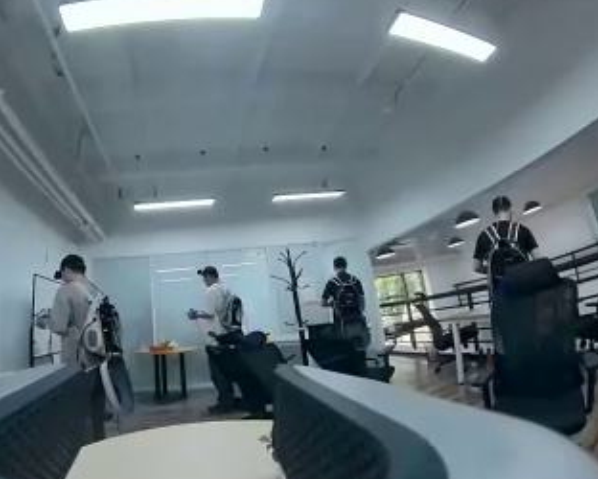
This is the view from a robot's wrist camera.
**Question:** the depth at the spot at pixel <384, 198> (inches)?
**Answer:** about 226.2 inches

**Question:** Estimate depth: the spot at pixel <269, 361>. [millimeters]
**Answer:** about 2287 millimeters

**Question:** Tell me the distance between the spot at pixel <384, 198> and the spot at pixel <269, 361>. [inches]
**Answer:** about 168.0 inches

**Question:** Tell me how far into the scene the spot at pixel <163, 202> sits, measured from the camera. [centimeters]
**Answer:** about 376.2 centimeters

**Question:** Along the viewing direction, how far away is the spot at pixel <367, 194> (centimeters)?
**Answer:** about 616.1 centimeters

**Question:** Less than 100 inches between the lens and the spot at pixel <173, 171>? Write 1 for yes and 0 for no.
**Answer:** 0

